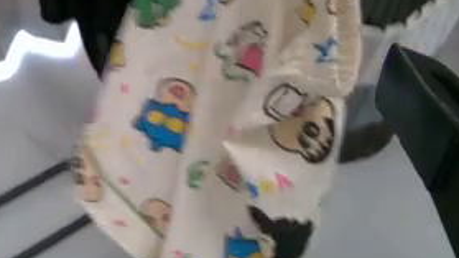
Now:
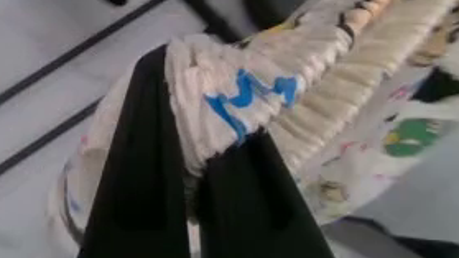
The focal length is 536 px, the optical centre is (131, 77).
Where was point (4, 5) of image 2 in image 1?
[8, 109]
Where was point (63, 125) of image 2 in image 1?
[60, 230]
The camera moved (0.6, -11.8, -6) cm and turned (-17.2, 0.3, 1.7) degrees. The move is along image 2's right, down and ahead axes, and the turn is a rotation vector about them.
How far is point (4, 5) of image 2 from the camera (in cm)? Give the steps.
In image 1: (8, 109)
Lens distortion: small
With the camera's turn undone = (8, 109) rotated by (17.2, -0.3, -1.7) degrees = (0, -51)
Disparity in y = -51 - 5 = -56 px
Pixels from centre = -51 - 77 = -128 px
Depth = (focal length * move down - pixels from centre * move ahead) / disparity = (536 * (-11.8) - (-128) * (-6)) / (-56) = (-6324.8 - 768) / (-56) = -7092.8 / (-56) = 126.7 cm
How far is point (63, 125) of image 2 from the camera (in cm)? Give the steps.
In image 1: (60, 230)
Lens distortion: small
With the camera's turn undone = (60, 230) rotated by (17.2, -0.3, -1.7) degrees = (62, 67)
Disparity in y = 67 - 125 = -58 px
Pixels from centre = 67 - 77 = -10 px
Depth = (focal length * move down - pixels from centre * move ahead) / disparity = (536 * (-11.8) - (-10) * (-6)) / (-58) = (-6324.8 - 60) / (-58) = -6384.8 / (-58) = 110.1 cm
